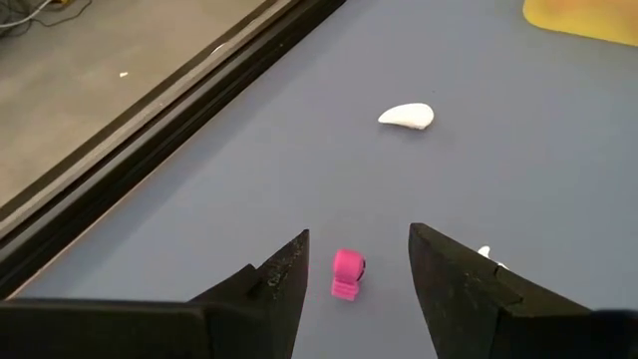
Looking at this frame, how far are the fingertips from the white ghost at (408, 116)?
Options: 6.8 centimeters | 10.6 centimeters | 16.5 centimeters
10.6 centimeters
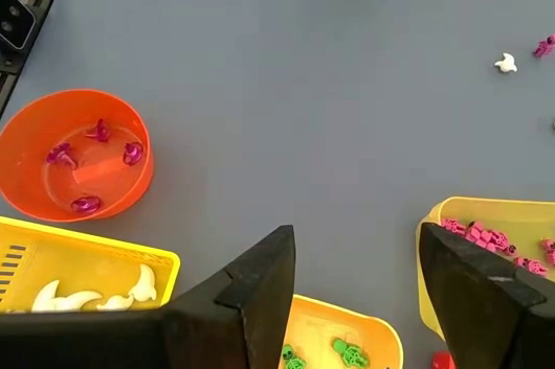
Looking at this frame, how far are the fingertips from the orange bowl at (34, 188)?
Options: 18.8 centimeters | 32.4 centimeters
32.4 centimeters
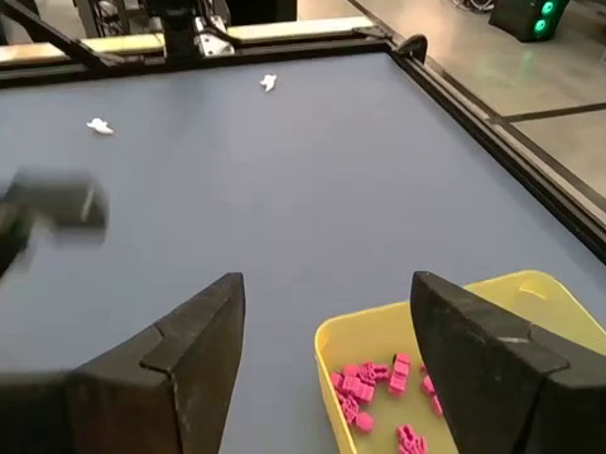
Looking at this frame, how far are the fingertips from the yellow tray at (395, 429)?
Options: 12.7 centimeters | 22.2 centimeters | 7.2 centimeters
22.2 centimeters
